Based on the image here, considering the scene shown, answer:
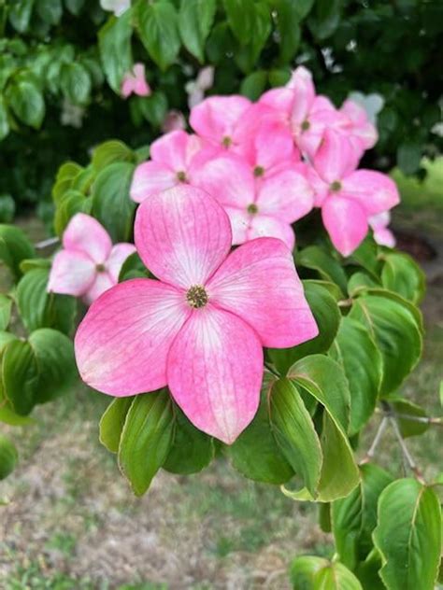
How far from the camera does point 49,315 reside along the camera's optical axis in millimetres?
582

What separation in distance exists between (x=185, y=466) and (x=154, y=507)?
1.03 metres

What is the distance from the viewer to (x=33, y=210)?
2170 mm

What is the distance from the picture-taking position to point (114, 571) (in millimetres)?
1188

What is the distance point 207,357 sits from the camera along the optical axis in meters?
0.31

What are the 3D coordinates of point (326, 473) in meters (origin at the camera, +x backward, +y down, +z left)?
(-0.34, 0.09, -0.05)

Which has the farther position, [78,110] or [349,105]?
[78,110]

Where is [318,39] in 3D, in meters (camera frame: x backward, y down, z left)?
(-1.00, -0.37, -0.14)

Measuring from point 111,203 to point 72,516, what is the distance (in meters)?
0.89

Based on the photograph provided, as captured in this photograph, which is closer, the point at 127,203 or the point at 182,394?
the point at 182,394

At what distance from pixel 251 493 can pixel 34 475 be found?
1.45ft

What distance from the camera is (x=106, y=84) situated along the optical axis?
1.35 meters

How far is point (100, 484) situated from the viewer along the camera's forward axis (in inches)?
54.3

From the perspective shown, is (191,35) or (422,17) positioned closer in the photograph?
(191,35)

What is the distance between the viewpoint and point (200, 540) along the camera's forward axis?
1.24 meters

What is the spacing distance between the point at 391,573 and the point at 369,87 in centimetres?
120

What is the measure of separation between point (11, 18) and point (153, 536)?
0.94 m

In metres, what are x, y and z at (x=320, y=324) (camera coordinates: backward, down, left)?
(-0.39, 0.02, -0.06)

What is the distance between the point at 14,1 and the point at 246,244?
1033 millimetres

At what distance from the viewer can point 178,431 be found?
345 mm

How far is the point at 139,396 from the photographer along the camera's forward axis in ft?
1.05

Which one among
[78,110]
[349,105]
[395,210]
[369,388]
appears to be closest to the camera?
[369,388]

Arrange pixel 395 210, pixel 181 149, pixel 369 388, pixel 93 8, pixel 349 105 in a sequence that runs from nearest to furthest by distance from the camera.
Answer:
pixel 369 388 → pixel 181 149 → pixel 349 105 → pixel 93 8 → pixel 395 210
